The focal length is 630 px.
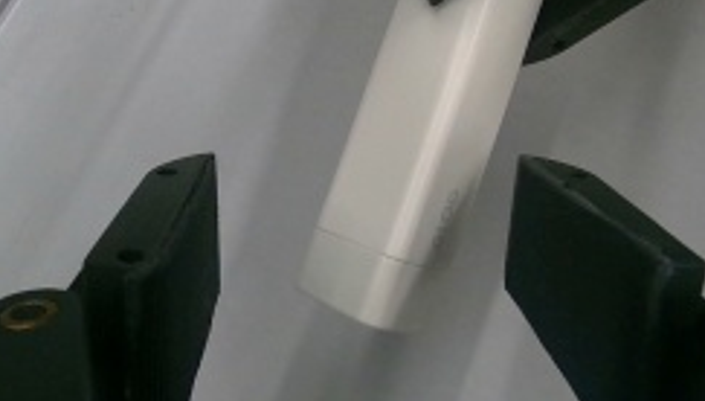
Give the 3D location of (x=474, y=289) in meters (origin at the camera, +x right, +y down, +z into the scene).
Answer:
(0.031, 0.023, 0.162)

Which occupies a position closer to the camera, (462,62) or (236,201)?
(462,62)

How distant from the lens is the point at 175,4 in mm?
174

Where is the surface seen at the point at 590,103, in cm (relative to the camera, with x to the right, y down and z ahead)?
(6.8, -2.8, 18.2)

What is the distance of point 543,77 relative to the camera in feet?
0.598

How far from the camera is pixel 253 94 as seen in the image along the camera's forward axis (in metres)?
0.170

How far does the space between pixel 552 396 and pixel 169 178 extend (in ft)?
0.387

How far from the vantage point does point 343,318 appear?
15.6 centimetres

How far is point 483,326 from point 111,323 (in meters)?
0.116

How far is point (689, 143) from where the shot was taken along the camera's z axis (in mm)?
182

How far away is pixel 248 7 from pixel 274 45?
0.014m

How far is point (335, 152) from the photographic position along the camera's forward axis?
16.8cm

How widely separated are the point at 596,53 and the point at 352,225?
11.8 cm

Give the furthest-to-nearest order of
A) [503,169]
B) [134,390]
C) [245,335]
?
[503,169] → [245,335] → [134,390]

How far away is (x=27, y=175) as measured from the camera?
0.156 m

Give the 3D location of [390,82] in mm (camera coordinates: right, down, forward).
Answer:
(6, -20, 106)

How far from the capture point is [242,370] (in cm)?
15.0

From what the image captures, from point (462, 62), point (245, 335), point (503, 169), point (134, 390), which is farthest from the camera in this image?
point (503, 169)

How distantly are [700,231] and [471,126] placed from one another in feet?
0.346

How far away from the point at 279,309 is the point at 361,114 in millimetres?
65

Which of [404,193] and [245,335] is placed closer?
[404,193]

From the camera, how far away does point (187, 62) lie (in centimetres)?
17.0

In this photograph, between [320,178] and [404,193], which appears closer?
[404,193]
